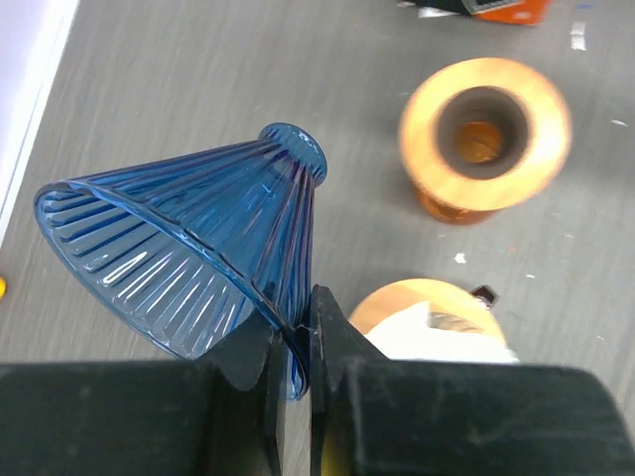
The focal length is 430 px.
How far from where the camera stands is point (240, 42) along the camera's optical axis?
1.541 ft

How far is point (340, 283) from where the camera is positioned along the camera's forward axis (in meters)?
0.43

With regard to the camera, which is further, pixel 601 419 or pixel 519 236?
pixel 519 236

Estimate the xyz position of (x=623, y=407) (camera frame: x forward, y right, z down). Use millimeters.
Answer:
(378, 267, 148)

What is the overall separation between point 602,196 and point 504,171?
7.22 inches

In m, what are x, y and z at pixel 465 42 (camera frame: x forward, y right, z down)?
(0.425, 0.146, -0.193)

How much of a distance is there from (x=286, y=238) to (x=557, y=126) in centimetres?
22.6

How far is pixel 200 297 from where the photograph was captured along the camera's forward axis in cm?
16.5

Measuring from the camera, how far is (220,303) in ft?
0.54

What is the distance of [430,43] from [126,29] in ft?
1.15

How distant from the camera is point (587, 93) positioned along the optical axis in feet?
1.32

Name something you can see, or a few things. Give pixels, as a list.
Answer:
- dripper [181,248]

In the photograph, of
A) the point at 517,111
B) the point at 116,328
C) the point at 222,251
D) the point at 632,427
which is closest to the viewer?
the point at 222,251

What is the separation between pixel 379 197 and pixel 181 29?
0.30 meters

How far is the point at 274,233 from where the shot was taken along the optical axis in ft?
0.40

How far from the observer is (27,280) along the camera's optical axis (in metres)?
0.50

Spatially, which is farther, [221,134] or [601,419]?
[221,134]

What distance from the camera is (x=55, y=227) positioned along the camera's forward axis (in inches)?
5.21
